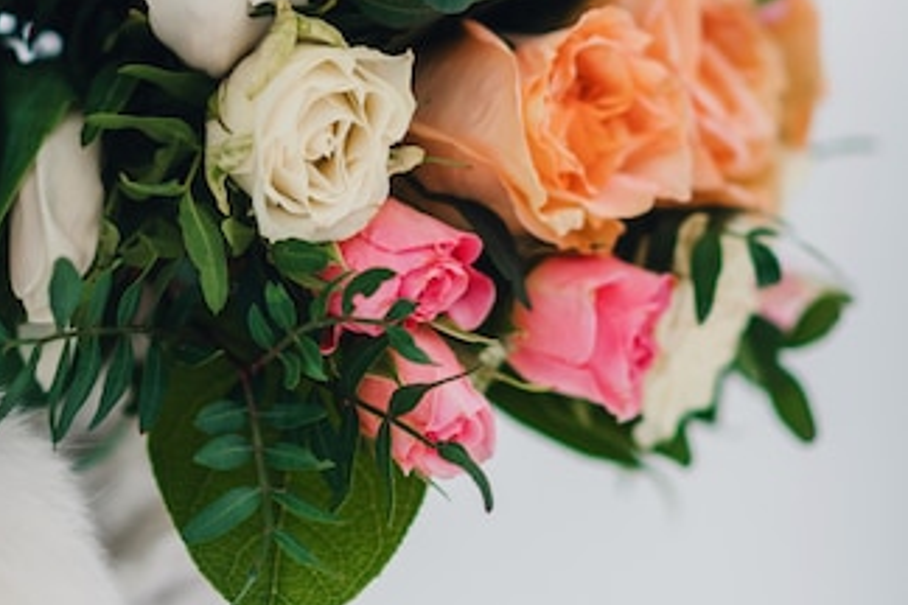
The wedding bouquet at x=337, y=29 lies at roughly 59.0 centimeters from the camera.
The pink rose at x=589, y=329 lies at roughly 60.3 centimeters from the camera.
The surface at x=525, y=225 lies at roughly 60.6 centimeters from the camera.
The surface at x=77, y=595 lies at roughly 58.6 centimeters from the camera.
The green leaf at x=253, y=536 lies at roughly 59.5 centimeters from the camera.
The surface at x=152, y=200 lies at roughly 58.3 centimeters from the camera.
